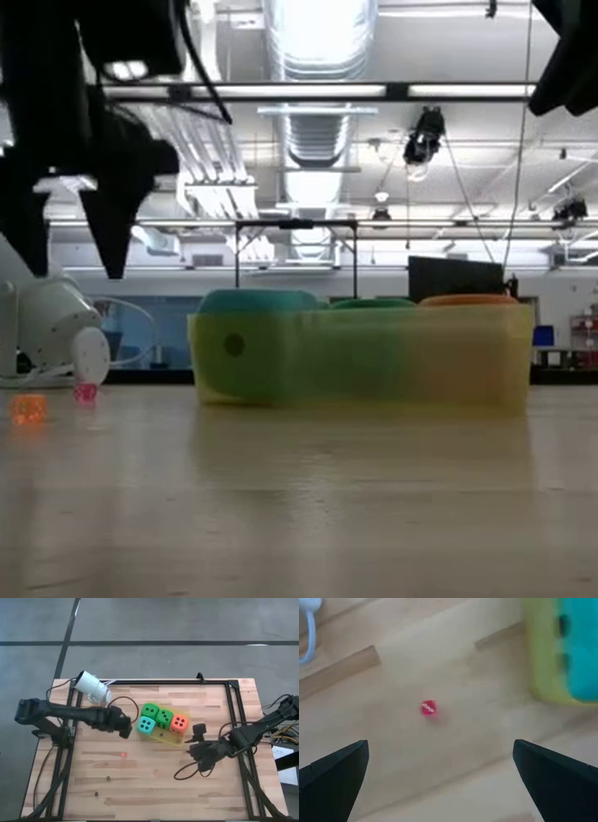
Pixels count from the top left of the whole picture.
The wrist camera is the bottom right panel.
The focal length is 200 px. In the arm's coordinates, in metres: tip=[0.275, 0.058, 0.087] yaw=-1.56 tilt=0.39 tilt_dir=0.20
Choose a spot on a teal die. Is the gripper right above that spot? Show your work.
Teal die: at (591, 648)
Going straight down, the gripper lands at: (441, 732)
Error right in the picture ~ 0.091 m
Error up in the picture ~ 0.057 m
Picture right, in the arm's axes = (cos(yaw), sin(yaw)) = (cos(-1.56), sin(-1.56)) = (0.011, -1.000)
Picture up, in the arm's axes = (-sin(yaw), cos(yaw)) = (1.000, 0.011)
Move = error right * picture right + error up * picture up = 0.091 * (0.011, -1.000) + 0.057 * (1.000, 0.011) = (0.058, -0.090) m
New position = tip + move = (0.275, 0.058) + (0.058, -0.090) = (0.333, -0.032) m
Length of the move = sqrt(0.058**2 + (-0.090)**2) = 0.107 m
Lined up (within 0.02 m)? 0.107 >= 0.02, so no
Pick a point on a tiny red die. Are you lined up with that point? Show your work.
Tiny red die: at (429, 709)
Going straight down, the gripper lands at: (441, 732)
Error right in the picture ~ -0.013 m
Error up in the picture ~ 0.024 m
Picture right, in the arm's axes = (cos(yaw), sin(yaw)) = (cos(-1.56), sin(-1.56)) = (0.011, -1.000)
Picture up, in the arm's axes = (-sin(yaw), cos(yaw)) = (1.000, 0.011)
Move = error right * picture right + error up * picture up = -0.013 * (0.011, -1.000) + 0.024 * (1.000, 0.011) = (0.024, 0.013) m
New position = tip + move = (0.275, 0.058) + (0.024, 0.013) = (0.299, 0.071) m
Length of the move = sqrt(0.024**2 + 0.013**2) = 0.027 m
Lined up (within 0.02 m)? 0.027 >= 0.02, so no
